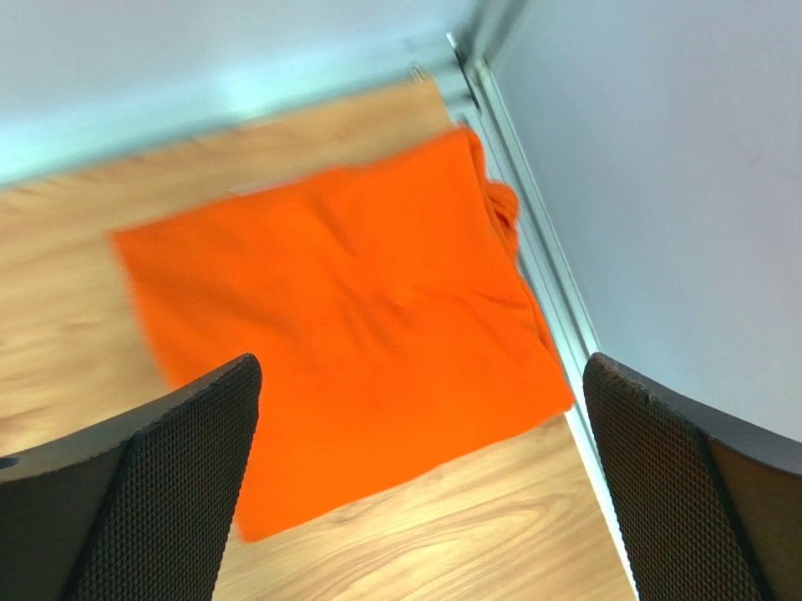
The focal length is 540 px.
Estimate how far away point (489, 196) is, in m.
0.381
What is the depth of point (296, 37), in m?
0.372
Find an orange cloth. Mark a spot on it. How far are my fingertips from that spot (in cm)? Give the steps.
Where the fingertips would meet: at (425, 361), depth ≈ 14.9 cm
Orange cloth: at (339, 274), depth ≈ 35.7 cm
Ahead = object depth − fingertip depth = 35.7 − 14.9 = 20.8 cm
Right of the fingertips ≈ -5.8 cm
Down from the fingertips ≈ -3.3 cm
Straight-line distance = √(ahead² + right² + down²) = √(20.8² + (-5.8)² + (-3.3)²) = 21.8 cm
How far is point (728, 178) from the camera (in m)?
0.275
